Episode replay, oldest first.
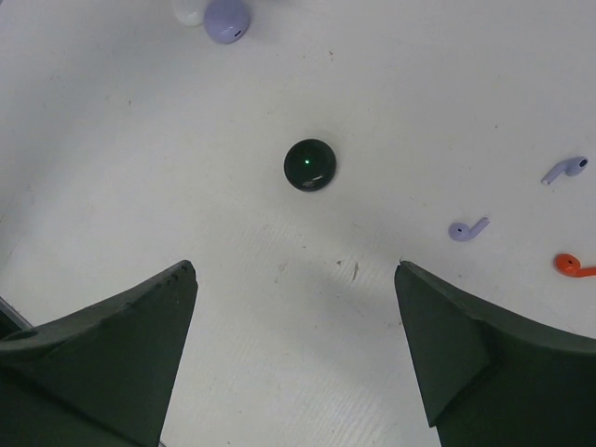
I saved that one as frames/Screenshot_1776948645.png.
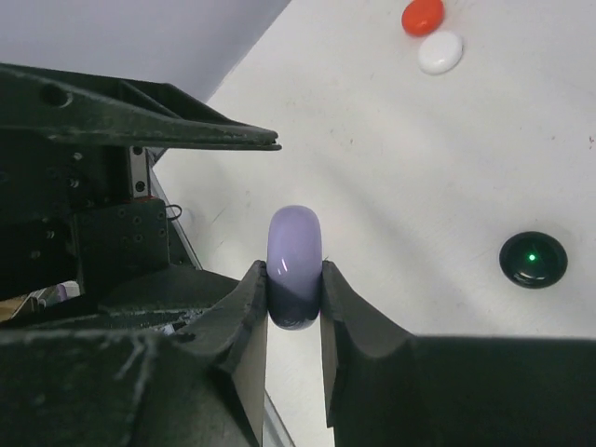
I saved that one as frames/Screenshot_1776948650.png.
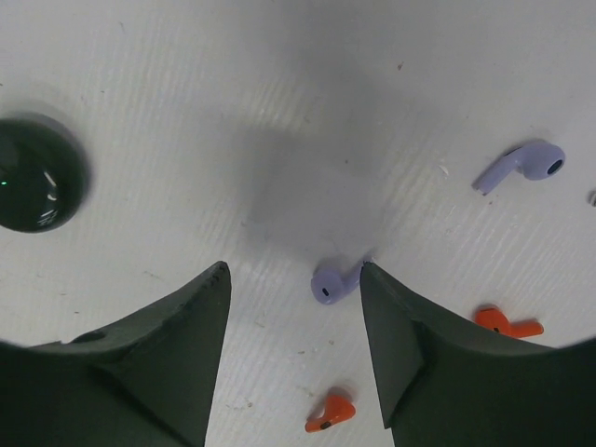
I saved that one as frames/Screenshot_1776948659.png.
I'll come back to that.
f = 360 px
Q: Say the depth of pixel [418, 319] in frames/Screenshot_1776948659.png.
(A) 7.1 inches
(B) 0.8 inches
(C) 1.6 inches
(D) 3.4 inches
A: D
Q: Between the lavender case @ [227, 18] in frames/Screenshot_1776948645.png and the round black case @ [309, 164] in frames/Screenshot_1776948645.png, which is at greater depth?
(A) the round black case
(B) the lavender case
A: B
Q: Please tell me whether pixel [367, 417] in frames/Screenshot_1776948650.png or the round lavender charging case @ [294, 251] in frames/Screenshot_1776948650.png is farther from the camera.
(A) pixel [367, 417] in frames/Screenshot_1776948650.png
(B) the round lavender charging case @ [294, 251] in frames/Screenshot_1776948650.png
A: B
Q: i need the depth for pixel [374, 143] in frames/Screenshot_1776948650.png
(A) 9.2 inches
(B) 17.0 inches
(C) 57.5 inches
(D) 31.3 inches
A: B
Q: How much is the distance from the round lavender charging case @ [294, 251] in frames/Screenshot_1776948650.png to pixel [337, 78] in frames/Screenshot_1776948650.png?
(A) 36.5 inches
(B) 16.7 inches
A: B
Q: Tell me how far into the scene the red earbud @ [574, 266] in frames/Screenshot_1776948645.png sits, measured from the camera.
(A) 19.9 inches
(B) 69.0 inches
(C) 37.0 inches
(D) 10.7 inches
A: D
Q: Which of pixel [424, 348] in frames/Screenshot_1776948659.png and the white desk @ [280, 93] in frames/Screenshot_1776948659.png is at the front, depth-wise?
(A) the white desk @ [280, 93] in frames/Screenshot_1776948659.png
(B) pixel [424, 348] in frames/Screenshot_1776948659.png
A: B
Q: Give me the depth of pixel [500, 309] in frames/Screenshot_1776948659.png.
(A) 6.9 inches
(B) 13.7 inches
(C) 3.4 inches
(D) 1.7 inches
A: A
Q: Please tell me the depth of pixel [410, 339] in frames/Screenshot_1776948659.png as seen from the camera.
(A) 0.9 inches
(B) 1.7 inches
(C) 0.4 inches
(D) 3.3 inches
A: D
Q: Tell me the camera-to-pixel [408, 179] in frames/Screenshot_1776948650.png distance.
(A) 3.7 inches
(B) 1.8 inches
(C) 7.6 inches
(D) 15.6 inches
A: D
